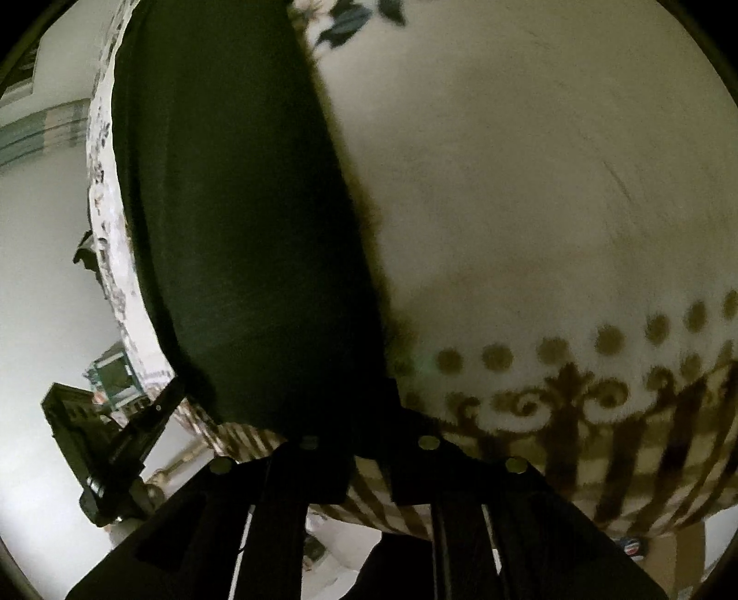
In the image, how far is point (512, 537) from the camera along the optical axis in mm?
47

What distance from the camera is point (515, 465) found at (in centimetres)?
6.9
